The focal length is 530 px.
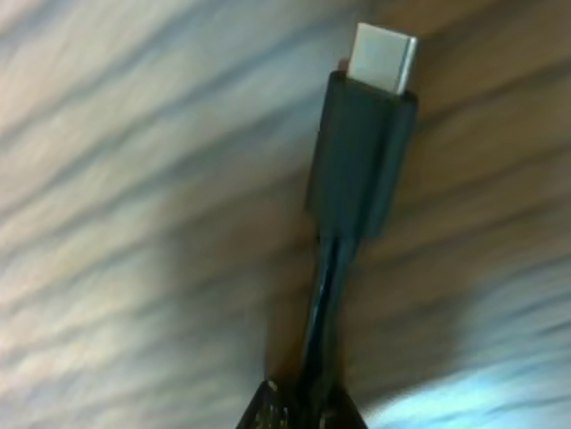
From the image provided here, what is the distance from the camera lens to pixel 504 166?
75 millimetres

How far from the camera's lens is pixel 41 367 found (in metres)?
0.109

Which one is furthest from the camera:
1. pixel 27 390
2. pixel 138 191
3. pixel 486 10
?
pixel 27 390

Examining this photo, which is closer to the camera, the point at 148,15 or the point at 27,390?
the point at 148,15

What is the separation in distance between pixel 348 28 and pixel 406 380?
5.9cm

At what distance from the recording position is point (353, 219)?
0.076m

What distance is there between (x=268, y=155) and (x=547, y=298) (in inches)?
1.92

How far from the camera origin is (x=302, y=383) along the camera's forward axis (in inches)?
3.69

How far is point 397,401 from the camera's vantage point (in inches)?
3.70

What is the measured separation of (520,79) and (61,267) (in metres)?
0.082

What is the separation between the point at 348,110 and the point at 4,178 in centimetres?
6.1

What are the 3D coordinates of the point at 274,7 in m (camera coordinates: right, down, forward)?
(-0.001, -0.029, 0.074)

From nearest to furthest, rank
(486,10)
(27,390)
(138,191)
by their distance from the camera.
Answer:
(486,10) < (138,191) < (27,390)

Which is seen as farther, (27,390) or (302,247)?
(27,390)

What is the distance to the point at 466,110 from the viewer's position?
0.073 meters

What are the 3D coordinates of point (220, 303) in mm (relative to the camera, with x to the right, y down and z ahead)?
(-11, 15, 94)

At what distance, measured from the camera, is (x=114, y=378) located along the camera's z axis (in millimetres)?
106

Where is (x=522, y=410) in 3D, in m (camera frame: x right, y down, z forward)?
(0.041, 0.034, 0.089)

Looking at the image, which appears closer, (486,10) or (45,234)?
(486,10)

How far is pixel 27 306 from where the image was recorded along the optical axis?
0.340ft

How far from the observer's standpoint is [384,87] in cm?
7.1

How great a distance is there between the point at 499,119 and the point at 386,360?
4.5 centimetres

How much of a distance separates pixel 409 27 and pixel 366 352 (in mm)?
53
